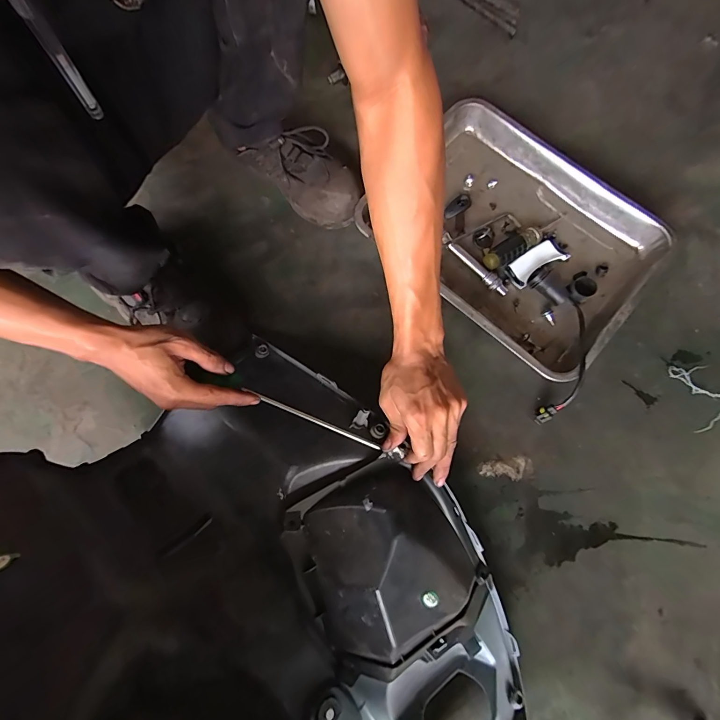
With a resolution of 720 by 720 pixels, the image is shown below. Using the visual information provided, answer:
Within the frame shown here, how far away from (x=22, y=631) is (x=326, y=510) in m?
0.254

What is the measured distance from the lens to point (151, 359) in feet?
1.214

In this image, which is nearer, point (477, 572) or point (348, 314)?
point (477, 572)

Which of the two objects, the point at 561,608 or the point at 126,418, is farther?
the point at 126,418

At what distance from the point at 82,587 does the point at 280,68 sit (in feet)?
1.691

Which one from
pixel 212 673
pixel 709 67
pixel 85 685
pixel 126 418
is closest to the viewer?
pixel 85 685

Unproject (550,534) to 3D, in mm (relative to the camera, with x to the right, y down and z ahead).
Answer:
(248, 227, 477)

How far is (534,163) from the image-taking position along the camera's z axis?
0.572m

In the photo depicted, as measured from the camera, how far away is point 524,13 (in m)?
0.670

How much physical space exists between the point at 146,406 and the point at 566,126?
0.829 m

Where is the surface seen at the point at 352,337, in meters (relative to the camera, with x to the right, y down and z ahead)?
(-0.011, -0.033, 0.538)

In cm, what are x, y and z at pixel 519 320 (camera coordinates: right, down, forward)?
(23.3, -5.8, 53.6)

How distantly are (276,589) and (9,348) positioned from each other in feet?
1.727

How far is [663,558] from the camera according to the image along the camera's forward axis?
1.549ft

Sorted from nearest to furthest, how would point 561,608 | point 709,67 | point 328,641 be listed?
point 328,641, point 561,608, point 709,67

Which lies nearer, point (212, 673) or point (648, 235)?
point (212, 673)

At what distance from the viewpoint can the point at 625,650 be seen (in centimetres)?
45.2

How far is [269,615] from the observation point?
400mm

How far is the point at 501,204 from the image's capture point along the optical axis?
58.0 centimetres

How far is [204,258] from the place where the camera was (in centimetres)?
56.8

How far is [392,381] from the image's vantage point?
15.37 inches

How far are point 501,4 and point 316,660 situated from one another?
1.042 m

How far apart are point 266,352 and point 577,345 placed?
0.442 metres
